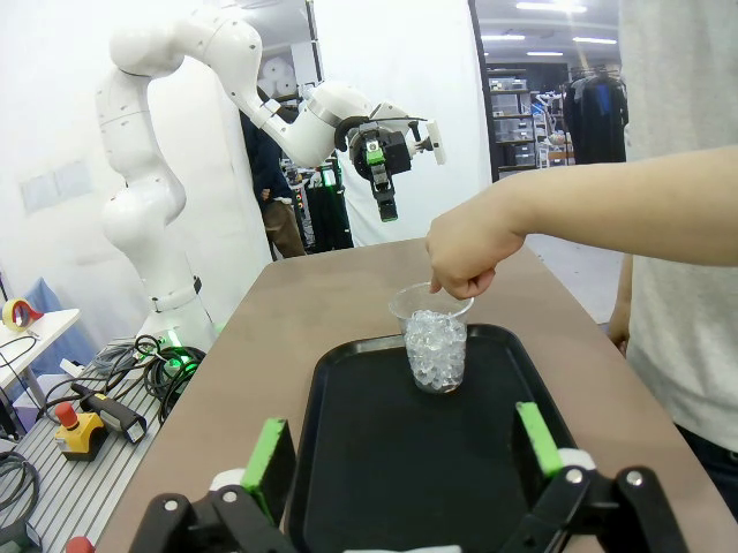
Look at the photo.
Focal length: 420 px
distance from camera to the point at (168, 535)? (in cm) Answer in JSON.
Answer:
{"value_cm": 8}
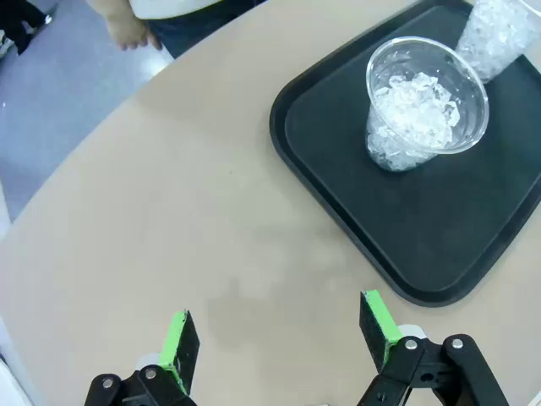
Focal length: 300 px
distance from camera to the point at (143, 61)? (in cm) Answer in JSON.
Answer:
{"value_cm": 133}
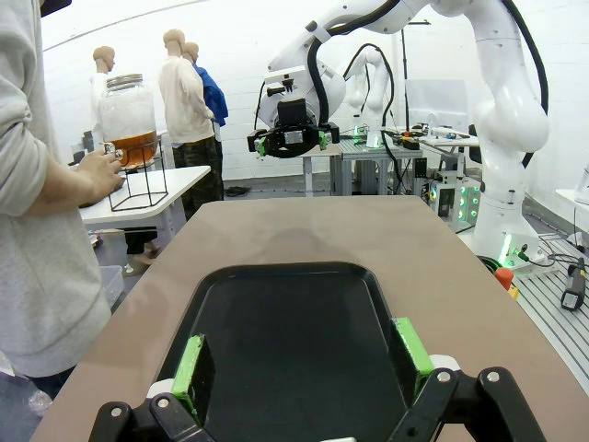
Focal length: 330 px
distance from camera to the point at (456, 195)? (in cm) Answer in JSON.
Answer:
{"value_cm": 248}
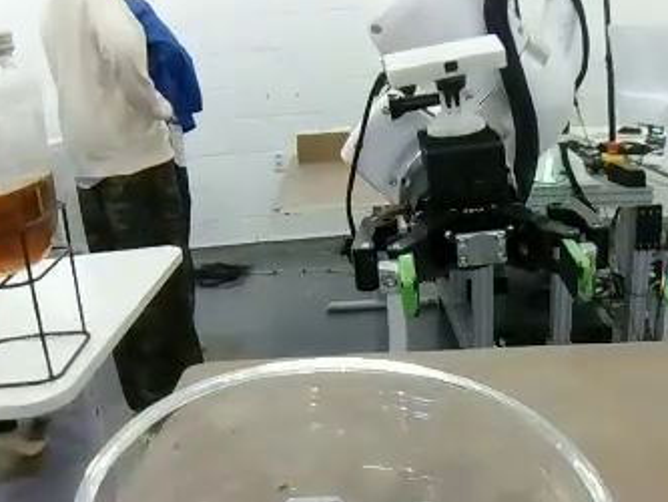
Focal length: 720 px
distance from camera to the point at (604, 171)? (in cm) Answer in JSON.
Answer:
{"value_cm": 234}
